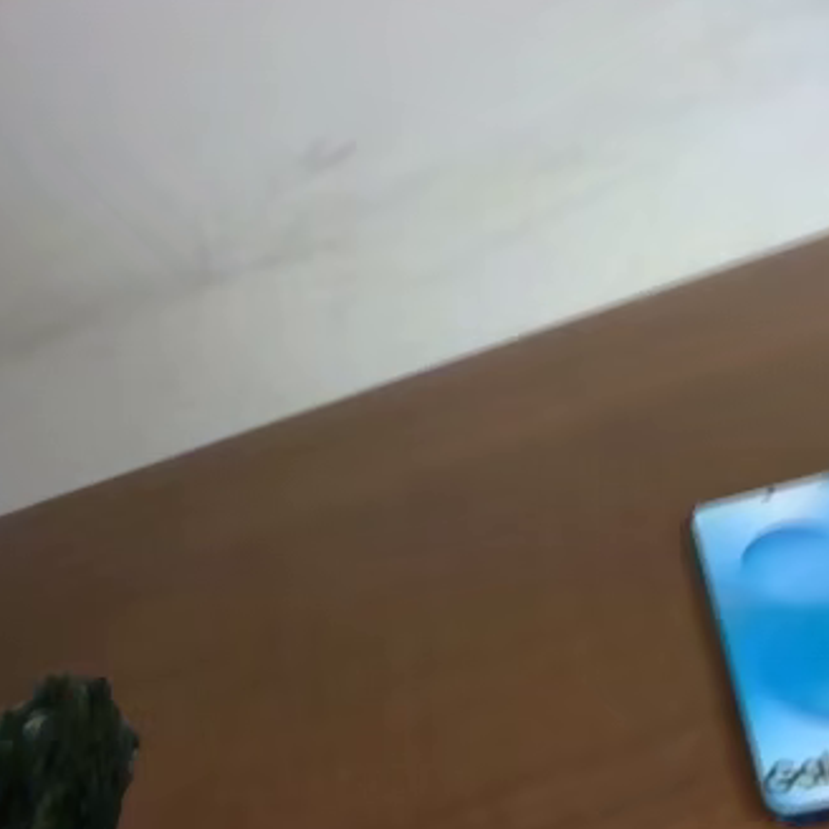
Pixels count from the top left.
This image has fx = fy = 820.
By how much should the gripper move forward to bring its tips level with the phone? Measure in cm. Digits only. 17.5
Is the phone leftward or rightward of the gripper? right
